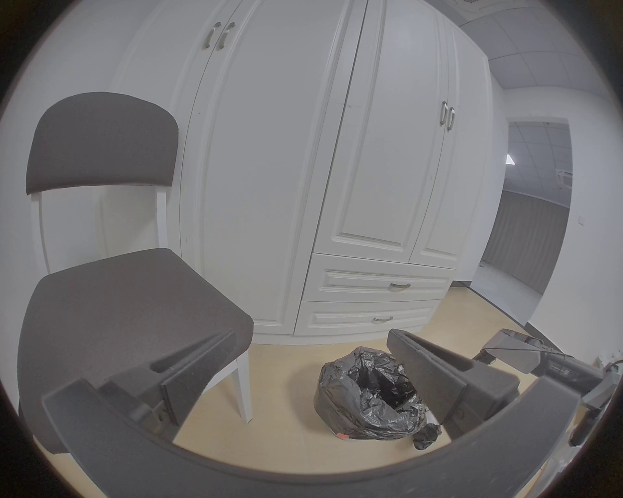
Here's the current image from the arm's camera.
How far into the scene is the surface at (344,275), counting from the camera, in inches?
Answer:
22.4
Which is at less depth: the surface at (267,400) or the surface at (223,152)?
Answer:
surface at (223,152)
From the camera's point of view, is the surface at (277,204) more than 35 inches away?
Answer:
no
Estimate the distance that separates the surface at (267,400) and the surface at (344,275). Give it in inches.
Answer:
19.8
Does the surface at (355,291) fall at a range of less than 10 inches from the camera?
Answer:
no
i need the depth for the surface at (359,286)
Give it in inches.
Answer:
23.6
